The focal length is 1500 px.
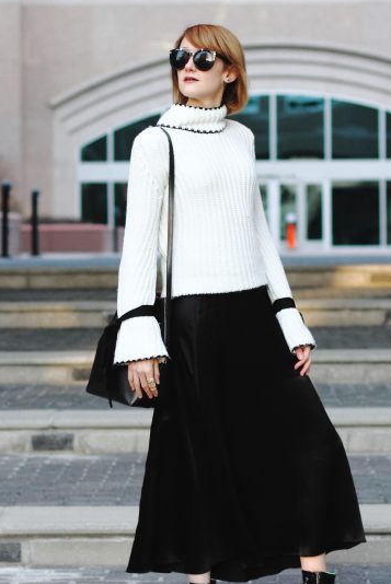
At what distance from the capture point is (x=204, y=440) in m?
4.51

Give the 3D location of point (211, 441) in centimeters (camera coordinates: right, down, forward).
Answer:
(5, 45, 451)

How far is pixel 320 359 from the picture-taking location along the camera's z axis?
404 inches

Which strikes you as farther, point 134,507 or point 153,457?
point 134,507

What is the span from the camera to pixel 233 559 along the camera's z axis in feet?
14.8

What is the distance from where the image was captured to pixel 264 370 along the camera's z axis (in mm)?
4571

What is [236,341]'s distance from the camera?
4537mm

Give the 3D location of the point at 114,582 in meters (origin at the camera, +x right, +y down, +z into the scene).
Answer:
(-0.30, 1.09, 5.69)

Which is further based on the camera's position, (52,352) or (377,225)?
(377,225)

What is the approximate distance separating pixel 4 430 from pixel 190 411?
3.83 meters

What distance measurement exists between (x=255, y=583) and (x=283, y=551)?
1.21 metres

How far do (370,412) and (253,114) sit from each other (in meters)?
46.9

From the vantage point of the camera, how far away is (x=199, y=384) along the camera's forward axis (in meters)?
4.50

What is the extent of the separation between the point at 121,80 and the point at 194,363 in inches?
1990

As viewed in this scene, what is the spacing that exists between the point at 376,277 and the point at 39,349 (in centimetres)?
571

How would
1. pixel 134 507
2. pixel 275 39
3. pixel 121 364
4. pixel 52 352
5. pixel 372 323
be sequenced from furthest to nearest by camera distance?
pixel 275 39 > pixel 372 323 > pixel 52 352 > pixel 134 507 > pixel 121 364

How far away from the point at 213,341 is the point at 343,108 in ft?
166

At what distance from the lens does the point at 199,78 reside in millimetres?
4567

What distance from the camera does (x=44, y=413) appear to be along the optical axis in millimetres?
8390

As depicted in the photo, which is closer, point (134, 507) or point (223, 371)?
point (223, 371)

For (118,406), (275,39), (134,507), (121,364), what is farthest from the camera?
(275,39)

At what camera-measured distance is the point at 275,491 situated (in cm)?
454

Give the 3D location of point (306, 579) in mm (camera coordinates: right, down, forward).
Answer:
(335, 869, 4589)
